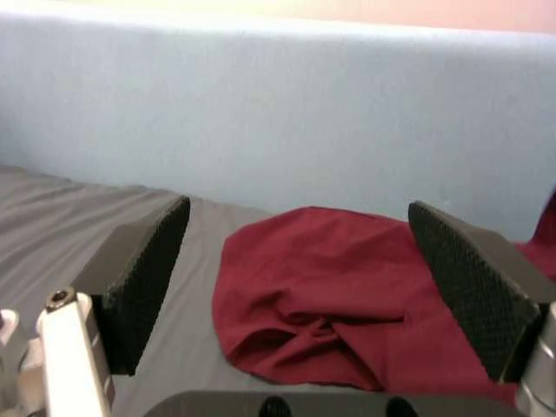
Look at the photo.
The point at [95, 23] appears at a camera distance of 0.726 meters.
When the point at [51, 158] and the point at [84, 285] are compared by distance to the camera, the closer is the point at [84, 285].
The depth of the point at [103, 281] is 0.079 meters.
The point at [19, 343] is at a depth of 0.072 meters.
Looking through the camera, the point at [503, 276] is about 0.080 meters away.
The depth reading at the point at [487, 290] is 0.085 meters.
